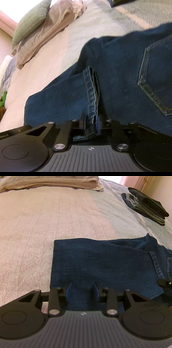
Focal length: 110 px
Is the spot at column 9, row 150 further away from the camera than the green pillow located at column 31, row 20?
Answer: no
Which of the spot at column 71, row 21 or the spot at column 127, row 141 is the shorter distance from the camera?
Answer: the spot at column 127, row 141
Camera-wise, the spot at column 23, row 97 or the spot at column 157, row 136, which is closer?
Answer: the spot at column 157, row 136
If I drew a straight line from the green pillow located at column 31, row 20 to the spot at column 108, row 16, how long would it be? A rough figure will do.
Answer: 0.59 m
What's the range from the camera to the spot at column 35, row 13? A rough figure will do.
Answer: 0.60 m
